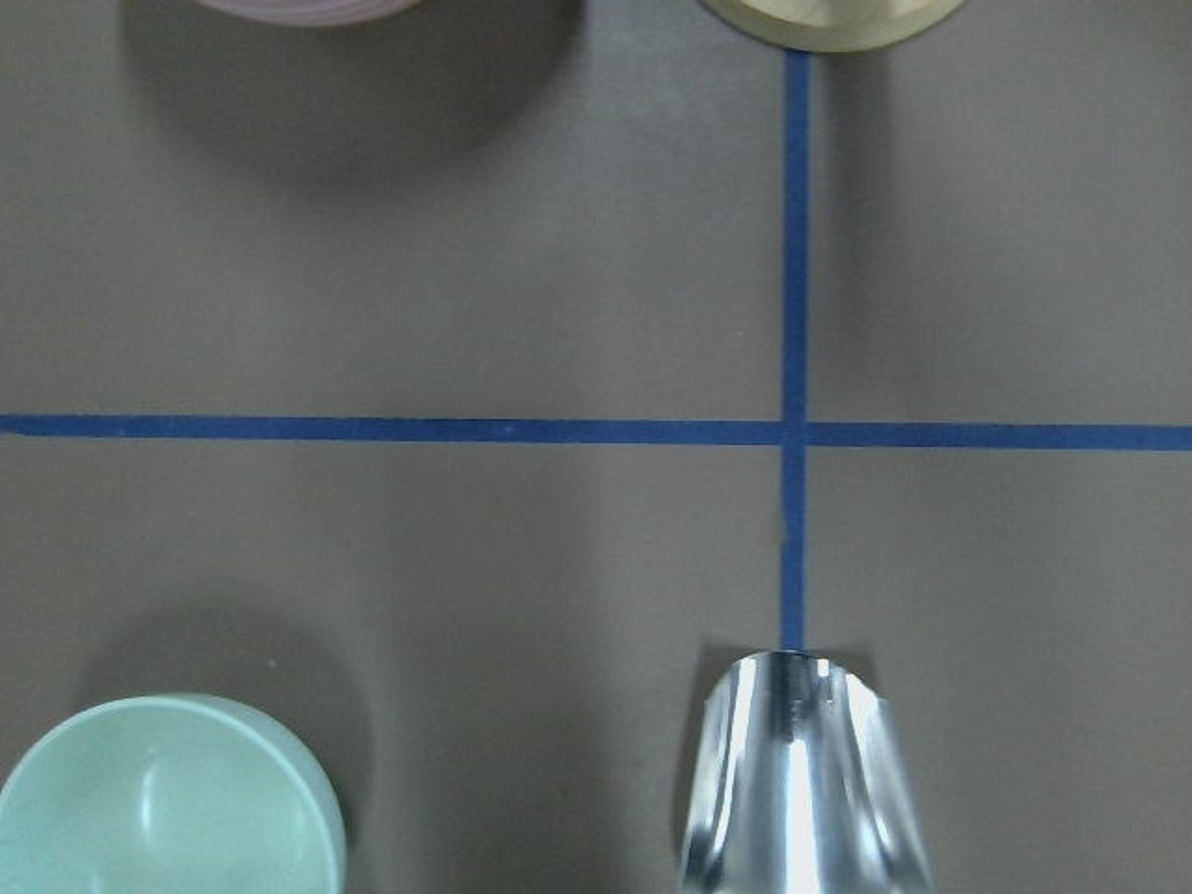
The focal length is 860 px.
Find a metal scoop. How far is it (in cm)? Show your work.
Position in the image: (801, 796)
Edges: (695, 772), (902, 772)
Span in the image = 902 - 695 = 207 px
True span ~ 8.2 cm
Distance from the camera = focal length * true span / span in the image = 860 * 8.2 / 207 = 34.1 cm
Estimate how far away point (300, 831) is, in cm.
36.8
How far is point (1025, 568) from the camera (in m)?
0.351
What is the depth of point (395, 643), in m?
0.368
